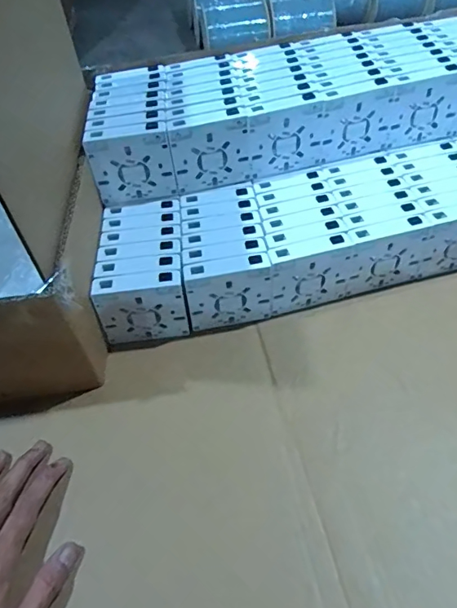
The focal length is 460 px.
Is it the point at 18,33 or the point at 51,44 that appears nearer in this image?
the point at 18,33

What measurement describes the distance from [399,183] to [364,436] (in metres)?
0.272

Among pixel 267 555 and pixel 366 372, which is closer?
pixel 267 555

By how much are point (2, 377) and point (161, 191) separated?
9.67 inches

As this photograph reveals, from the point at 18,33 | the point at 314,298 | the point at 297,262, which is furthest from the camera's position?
the point at 314,298

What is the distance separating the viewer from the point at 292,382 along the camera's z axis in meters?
0.471

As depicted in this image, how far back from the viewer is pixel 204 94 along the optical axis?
0.488 metres

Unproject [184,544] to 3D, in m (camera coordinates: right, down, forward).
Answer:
(-0.035, 0.185, 0.402)

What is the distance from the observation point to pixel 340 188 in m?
0.516

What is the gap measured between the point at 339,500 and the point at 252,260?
0.705 feet

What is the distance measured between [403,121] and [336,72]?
9.8 cm

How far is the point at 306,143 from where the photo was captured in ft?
1.666

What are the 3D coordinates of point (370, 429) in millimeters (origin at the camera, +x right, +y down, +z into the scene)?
(124, 107, 435)

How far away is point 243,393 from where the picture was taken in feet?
1.531

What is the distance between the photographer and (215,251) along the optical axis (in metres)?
0.466

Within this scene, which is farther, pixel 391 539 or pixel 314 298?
pixel 314 298

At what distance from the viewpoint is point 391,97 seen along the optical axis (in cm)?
49.1

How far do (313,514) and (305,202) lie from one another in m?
0.294

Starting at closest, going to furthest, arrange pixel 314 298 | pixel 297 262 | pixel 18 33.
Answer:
pixel 18 33 → pixel 297 262 → pixel 314 298

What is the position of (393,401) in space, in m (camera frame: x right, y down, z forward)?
(0.151, 0.085, 0.448)

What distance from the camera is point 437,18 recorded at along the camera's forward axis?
1.894 ft

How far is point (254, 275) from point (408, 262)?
18.2 cm

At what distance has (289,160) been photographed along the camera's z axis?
0.520 m
